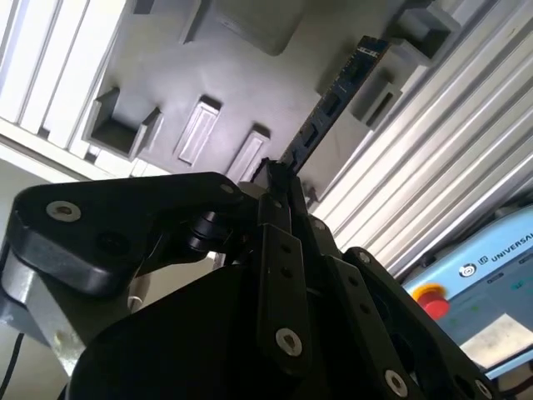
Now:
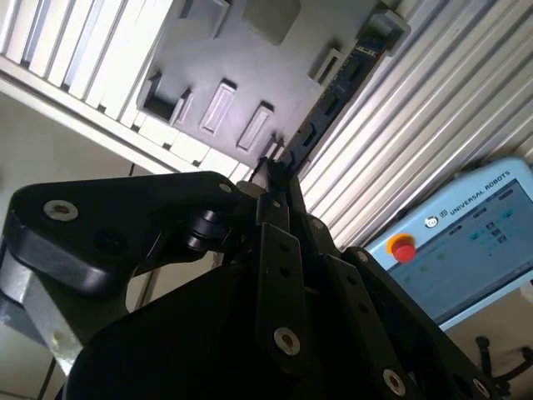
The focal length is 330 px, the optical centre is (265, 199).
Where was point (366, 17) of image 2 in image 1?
[393, 13]
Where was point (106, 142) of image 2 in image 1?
[53, 176]
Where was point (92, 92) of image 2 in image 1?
[28, 114]
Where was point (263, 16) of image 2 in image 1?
[255, 11]
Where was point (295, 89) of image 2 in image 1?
[298, 108]
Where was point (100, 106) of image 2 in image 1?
[42, 130]
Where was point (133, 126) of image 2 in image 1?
[88, 155]
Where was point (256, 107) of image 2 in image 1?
[246, 133]
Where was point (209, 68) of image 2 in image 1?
[183, 82]
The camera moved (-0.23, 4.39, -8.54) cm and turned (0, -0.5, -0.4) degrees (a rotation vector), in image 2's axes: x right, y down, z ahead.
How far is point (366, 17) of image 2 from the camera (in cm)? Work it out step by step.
Same point in image 1: (393, 13)
Lens distortion: small
Without the rotation = (393, 13) rotated by (0, 0.5, 0.4) degrees = (398, 13)
Shift in x = 398 − 366 = 32 px
Pixels from centre = 398 − 265 = 133 px
Depth = (focal length × move right − pixels from centre × move ahead) ÷ shift = (330 × (-0.23) − 133 × (-8.54)) ÷ 32 = (-75.9 − (-1135.82)) ÷ 32 = 1059.92 ÷ 32 = 33.1 cm
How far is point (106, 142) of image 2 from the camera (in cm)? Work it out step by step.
Same point in image 1: (53, 176)
Lens distortion: small
Without the rotation = (53, 176) rotated by (0, 0.5, 0.4) degrees = (57, 175)
Shift in x = 57 − 106 = -49 px
Pixels from centre = 57 − 265 = -208 px
Depth = (focal length × move right − pixels from centre × move ahead) ÷ shift = (330 × (-0.23) − (-208) × (-8.54)) ÷ (-49) = (-75.9 − 1776.32) ÷ (-49) = -1852.22 ÷ (-49) = 37.8 cm
